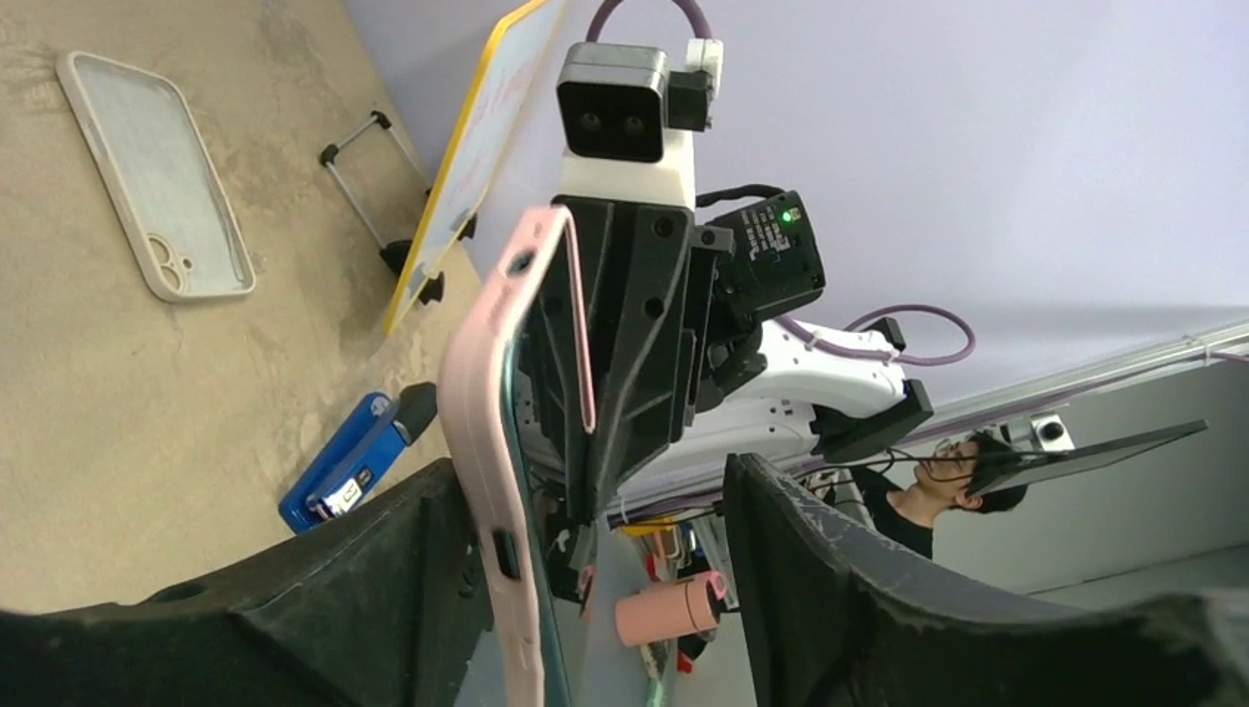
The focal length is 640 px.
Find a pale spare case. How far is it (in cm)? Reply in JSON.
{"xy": [155, 177], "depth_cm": 39.3}
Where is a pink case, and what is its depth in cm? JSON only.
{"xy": [494, 442], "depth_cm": 11.8}
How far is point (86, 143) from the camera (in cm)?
36.0
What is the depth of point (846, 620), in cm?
7.5
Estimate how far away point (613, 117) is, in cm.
24.8
